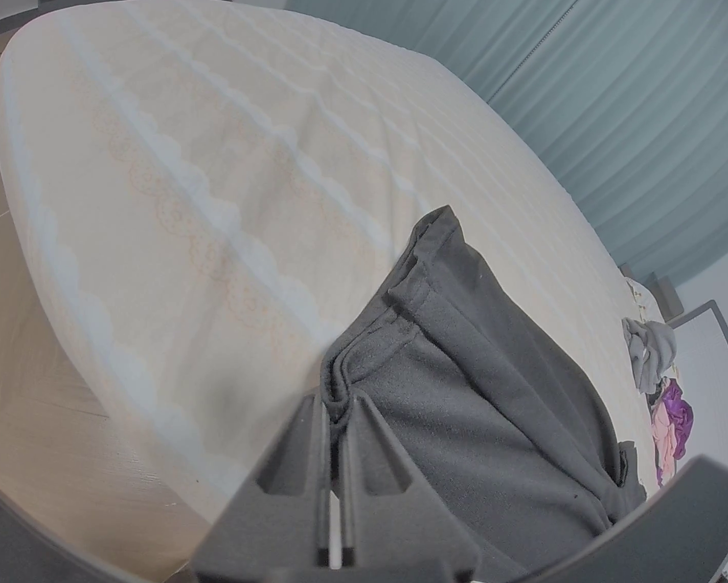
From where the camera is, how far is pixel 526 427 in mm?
164

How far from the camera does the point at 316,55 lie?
10.61 inches

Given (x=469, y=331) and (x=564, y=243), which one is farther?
(x=564, y=243)

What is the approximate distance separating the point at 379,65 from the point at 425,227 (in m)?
0.412

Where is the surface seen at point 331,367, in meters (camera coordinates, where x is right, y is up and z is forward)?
(-0.014, -0.033, 0.114)

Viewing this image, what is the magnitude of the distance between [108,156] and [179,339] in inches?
4.26

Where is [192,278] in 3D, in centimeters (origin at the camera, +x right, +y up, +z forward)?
(-7.4, 0.4, 10.0)

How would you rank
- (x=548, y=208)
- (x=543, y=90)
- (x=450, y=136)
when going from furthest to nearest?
1. (x=543, y=90)
2. (x=548, y=208)
3. (x=450, y=136)

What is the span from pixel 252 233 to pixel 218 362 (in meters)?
0.065

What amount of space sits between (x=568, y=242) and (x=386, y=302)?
1.875ft

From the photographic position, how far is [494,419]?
6.02 inches

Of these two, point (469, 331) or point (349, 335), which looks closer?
point (349, 335)

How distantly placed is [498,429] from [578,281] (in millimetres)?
421

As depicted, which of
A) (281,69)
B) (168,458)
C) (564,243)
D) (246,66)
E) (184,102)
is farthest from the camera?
(564,243)

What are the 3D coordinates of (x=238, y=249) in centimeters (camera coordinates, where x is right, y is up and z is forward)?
(-6.0, 1.9, 11.7)

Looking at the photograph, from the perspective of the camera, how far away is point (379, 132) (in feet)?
0.785

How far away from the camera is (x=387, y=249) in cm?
17.2

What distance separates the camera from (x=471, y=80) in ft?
3.827

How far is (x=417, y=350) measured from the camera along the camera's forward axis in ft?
0.470

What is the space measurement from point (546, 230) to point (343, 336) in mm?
473

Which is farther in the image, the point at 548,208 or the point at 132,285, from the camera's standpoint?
the point at 548,208

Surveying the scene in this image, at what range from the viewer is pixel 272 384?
0.104 metres

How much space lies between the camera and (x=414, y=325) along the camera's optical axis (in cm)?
14.6
